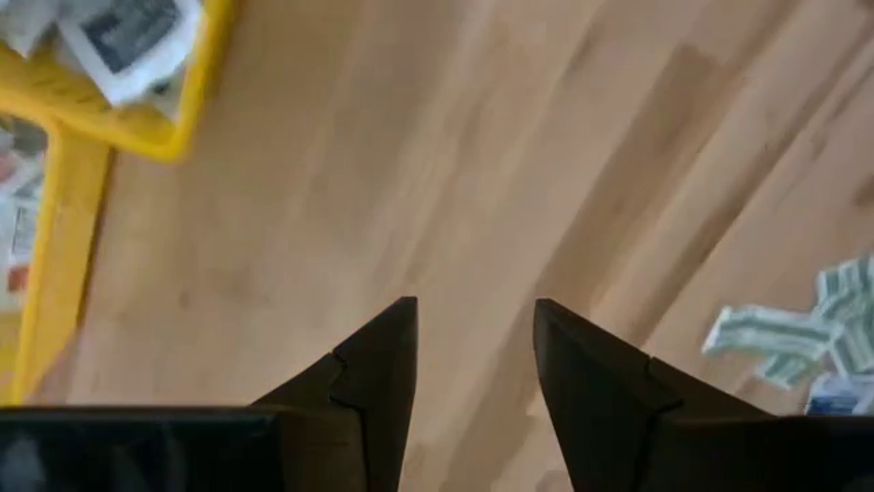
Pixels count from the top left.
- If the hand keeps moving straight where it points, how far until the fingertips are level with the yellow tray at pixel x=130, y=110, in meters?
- 0.075m
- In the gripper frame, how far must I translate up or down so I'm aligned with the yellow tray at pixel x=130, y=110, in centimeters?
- 4.9cm up
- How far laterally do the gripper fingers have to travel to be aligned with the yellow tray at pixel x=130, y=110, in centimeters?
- 12.6cm left
